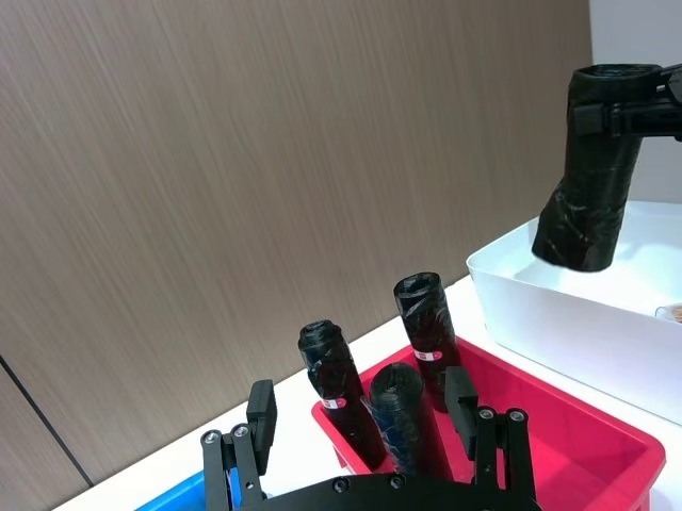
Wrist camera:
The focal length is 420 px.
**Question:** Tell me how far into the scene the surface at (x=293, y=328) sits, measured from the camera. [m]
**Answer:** 0.599 metres

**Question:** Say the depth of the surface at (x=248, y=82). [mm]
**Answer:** 510 millimetres

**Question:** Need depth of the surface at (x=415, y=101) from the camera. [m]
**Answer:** 0.622 metres

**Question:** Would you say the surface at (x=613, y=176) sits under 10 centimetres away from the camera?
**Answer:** No

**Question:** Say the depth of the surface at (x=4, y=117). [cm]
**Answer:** 41.1 centimetres

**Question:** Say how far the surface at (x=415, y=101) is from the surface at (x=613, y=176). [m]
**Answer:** 0.373 metres

